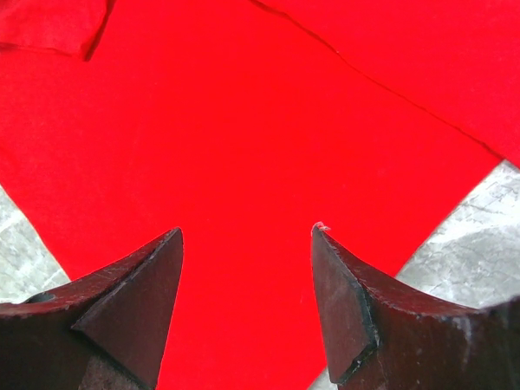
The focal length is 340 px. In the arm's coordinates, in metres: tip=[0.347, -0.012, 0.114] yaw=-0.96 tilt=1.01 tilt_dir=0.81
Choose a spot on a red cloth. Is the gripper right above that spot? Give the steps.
Red cloth: pixel (209, 120)
Spot straight below the gripper: (293, 236)
Offset right in the picture ≈ -0.067 m
Offset up in the picture ≈ 0.092 m
Picture right, in the arm's axes = (cos(yaw), sin(yaw)) = (cos(-0.96), sin(-0.96)) = (0.574, -0.819)
Picture up, in the arm's axes = (-sin(yaw), cos(yaw)) = (0.819, 0.574)
Move = offset right · picture right + offset up · picture up = -0.067 · (0.574, -0.819) + 0.092 · (0.819, 0.574) = (0.037, 0.108) m
Goal = tip + move = (0.347, -0.012) + (0.037, 0.108) = (0.384, 0.096) m
Distance to move = √(0.037² + 0.108²) = 0.114 m
Lined up (within 0.02 m)? 0.114 ≥ 0.02, so no
